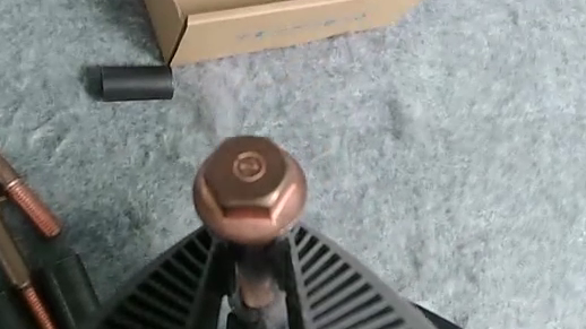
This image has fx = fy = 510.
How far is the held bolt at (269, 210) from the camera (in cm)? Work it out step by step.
True size ≈ 1.8 cm
Opposite edges: (218, 237), (306, 191)
Apparent size = √((306 - 218)² + (237 - 191)²) = 99 px
Distance from the camera = focal length · true size / apparent size = 510 · 1.8 / 99 = 9.3 cm
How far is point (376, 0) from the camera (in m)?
0.277
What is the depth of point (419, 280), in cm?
29.3
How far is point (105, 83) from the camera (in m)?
0.243
